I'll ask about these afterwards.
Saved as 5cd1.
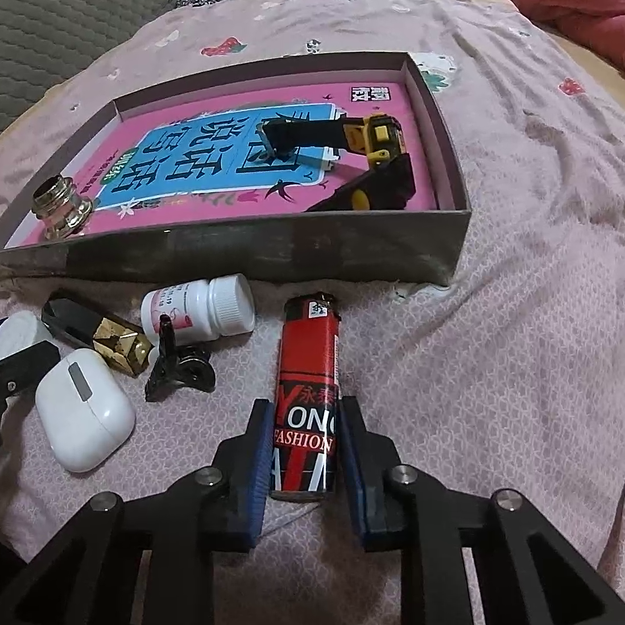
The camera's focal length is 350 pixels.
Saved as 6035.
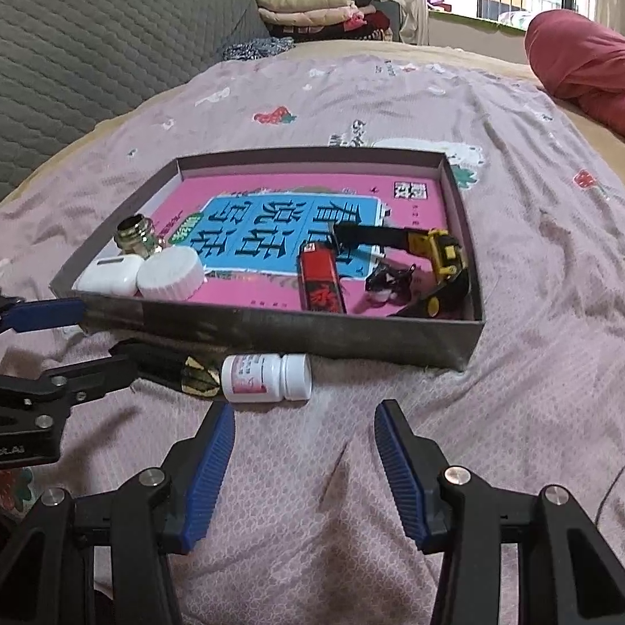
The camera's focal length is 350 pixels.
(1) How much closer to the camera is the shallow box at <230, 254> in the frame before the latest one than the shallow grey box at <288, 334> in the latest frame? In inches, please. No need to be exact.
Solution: 2in
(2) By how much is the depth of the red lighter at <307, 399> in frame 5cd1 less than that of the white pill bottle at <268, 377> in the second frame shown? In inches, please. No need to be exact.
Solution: 3in
